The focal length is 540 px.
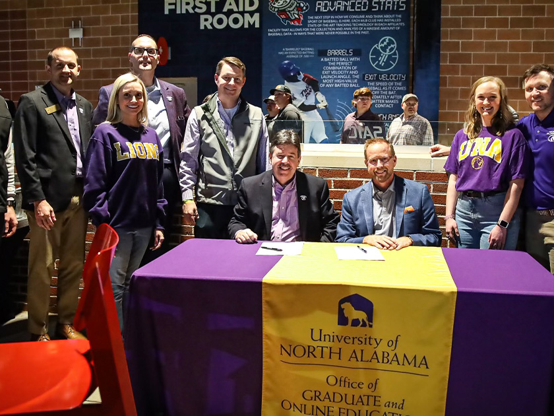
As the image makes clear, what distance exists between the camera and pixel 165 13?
19.8ft

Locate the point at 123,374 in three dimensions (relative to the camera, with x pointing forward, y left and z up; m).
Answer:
(1.56, 0.44, -0.48)

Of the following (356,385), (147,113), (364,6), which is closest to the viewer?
(356,385)

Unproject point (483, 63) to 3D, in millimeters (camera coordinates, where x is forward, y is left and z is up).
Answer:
(5479, -2116, 1479)

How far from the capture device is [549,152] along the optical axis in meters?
2.63

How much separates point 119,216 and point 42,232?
0.56m

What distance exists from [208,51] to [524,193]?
13.7ft

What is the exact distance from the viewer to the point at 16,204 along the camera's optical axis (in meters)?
3.47

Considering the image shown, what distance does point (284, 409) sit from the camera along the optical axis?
2073mm

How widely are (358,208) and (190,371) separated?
46.3 inches

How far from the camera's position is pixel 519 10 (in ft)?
17.6

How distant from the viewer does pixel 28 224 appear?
3665 mm

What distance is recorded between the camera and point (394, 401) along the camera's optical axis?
1.99 meters

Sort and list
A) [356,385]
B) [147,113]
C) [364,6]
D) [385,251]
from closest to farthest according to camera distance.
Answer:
[356,385], [385,251], [147,113], [364,6]

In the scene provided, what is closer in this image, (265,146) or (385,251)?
(385,251)

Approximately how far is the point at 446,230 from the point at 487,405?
44.3 inches

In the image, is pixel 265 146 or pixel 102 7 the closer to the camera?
pixel 265 146

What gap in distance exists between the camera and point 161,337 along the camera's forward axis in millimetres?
2115

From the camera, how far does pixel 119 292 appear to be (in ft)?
9.81

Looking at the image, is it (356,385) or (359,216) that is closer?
(356,385)

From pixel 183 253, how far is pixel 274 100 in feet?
11.9

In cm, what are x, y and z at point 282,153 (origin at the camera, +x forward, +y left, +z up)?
(282, -3, 28)

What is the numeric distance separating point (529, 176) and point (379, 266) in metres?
1.09
